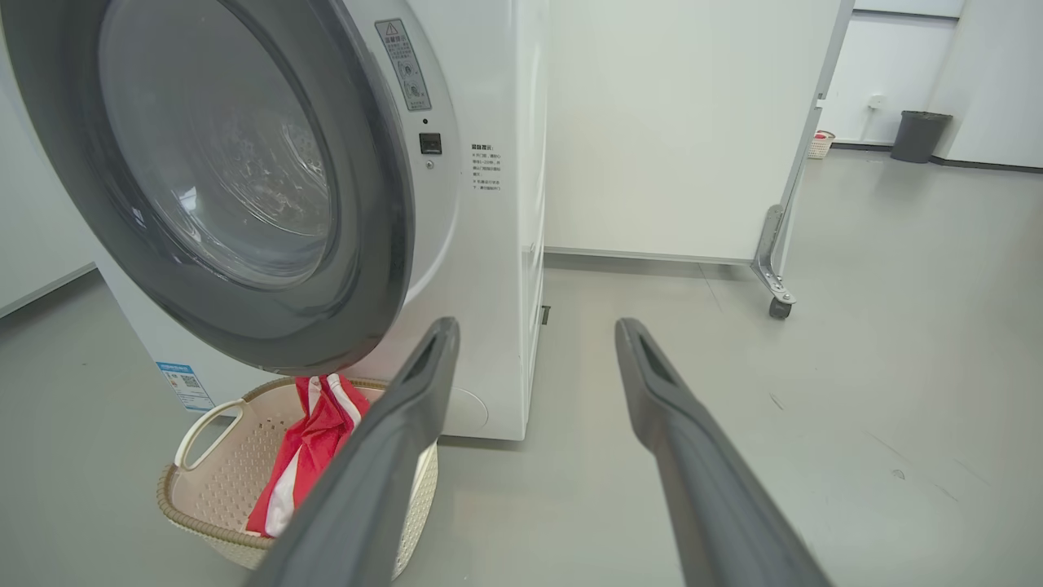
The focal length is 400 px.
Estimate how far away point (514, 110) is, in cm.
36.9
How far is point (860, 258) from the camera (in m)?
1.232
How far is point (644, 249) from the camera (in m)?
1.072
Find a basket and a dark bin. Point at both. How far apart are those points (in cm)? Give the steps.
Basket: pixel (208, 492), depth ≈ 46.6 cm
Dark bin: pixel (921, 127), depth ≈ 240.1 cm
Difference in the image plane ≈ 328.5 cm
Depth difference = 240.1 - 46.6 = 193.5 cm
Total distance = √(difference in the image plane² + depth difference²) = √(328.5² + 193.5²) = 381.3 cm
